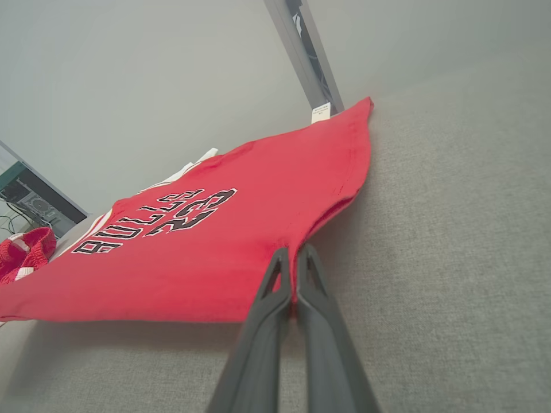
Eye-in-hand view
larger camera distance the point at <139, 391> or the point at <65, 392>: point at <65, 392>
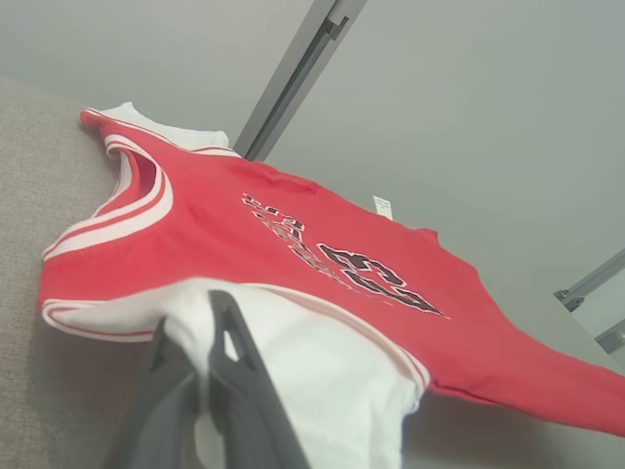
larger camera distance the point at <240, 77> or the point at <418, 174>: point at <418, 174>
